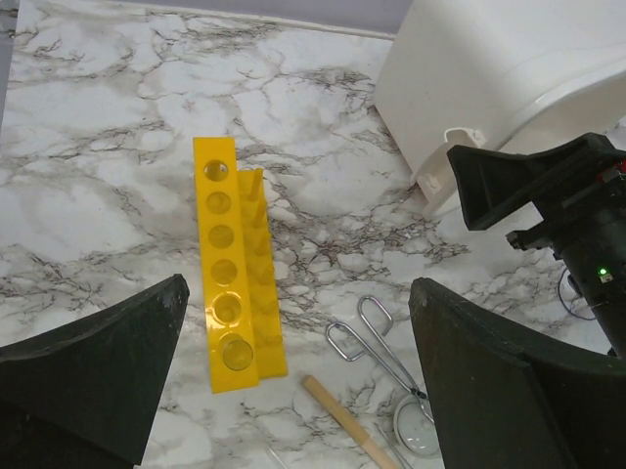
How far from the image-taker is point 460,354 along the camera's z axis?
0.322ft

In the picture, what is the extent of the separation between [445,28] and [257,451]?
1.479 feet

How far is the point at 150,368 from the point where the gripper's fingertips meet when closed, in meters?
0.06

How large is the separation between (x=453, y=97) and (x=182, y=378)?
0.39m

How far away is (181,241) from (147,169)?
93mm

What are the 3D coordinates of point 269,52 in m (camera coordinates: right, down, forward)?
(-0.062, -0.252, 0.512)

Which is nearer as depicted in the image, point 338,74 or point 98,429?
point 98,429

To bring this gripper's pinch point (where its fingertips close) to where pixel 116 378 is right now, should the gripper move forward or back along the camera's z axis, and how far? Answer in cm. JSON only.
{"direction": "back", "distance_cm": 5.2}

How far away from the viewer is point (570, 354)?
0.244 ft

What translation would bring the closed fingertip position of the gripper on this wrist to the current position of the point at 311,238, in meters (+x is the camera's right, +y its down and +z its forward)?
(0.002, -0.019, 0.307)

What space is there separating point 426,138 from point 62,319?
1.387ft

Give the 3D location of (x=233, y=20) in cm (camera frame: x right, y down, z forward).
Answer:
(-11.1, -29.7, 51.4)

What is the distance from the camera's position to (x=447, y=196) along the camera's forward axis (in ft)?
1.36

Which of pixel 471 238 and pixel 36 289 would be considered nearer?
pixel 36 289

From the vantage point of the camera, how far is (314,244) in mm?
456

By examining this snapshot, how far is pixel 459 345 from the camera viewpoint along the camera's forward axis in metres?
0.10

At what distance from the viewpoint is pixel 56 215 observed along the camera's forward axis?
39.5 centimetres

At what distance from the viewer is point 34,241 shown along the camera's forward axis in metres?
0.38

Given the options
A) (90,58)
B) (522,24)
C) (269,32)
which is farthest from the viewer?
(269,32)

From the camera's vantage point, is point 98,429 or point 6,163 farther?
point 6,163

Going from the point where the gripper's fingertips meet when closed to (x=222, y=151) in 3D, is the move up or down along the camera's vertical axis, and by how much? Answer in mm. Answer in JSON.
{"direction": "up", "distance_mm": 101}

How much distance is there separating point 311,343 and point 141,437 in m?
0.32

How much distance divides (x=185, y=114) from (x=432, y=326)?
1.409 ft

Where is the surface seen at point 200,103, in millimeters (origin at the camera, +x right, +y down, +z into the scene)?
(-142, -167, 468)

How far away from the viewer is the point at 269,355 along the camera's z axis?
0.40 metres

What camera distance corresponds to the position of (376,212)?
19.15 inches

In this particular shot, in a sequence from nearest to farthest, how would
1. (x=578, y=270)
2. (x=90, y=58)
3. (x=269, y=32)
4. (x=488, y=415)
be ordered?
(x=488, y=415) → (x=578, y=270) → (x=90, y=58) → (x=269, y=32)
